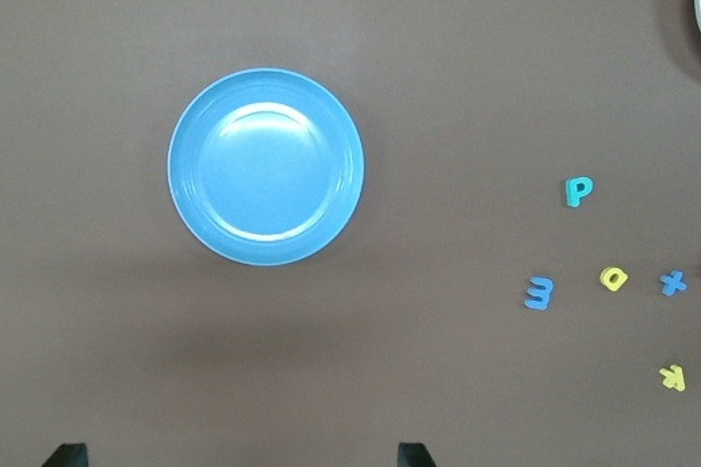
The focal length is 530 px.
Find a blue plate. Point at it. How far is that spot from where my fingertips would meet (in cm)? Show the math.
Where the fingertips would meet: at (244, 454), depth ≈ 16.4 cm
Blue plate: at (265, 154), depth ≈ 54.3 cm
Forward = object depth - fingertip depth = 54.3 - 16.4 = 37.9 cm
Right of the fingertips ≈ -0.2 cm
Down from the fingertips ≈ -16.7 cm
Distance = √(forward² + right² + down²) = √(37.9² + (-0.2)² + (-16.7)²) = 41.4 cm
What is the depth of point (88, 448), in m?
0.607
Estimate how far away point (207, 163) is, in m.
0.540
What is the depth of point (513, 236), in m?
0.581
